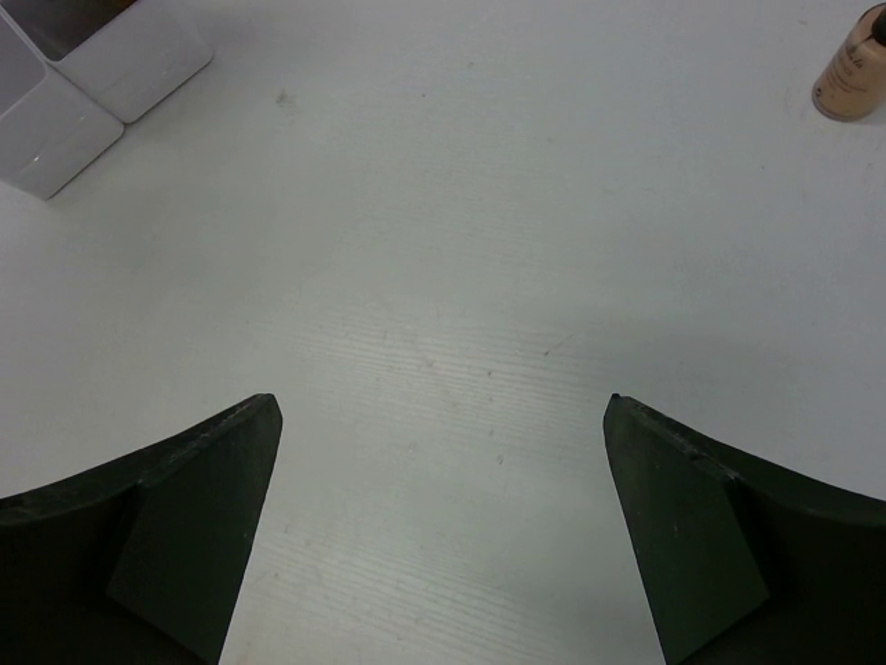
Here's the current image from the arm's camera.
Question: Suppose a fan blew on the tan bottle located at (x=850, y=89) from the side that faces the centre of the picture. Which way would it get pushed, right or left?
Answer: Right

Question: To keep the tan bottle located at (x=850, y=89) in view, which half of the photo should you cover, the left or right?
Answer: Left

